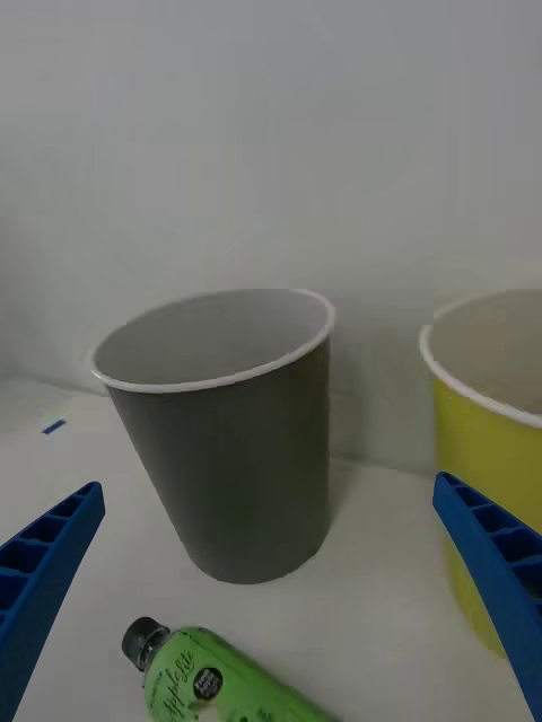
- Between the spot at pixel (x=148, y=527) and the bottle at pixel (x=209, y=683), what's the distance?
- Approx. 23.3 cm
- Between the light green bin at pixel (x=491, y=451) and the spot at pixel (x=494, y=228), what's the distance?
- Approx. 20.4 cm
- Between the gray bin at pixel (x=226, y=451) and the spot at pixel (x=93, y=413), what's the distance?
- Approx. 48.5 cm
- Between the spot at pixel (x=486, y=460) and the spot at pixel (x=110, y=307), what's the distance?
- Approx. 55.8 cm
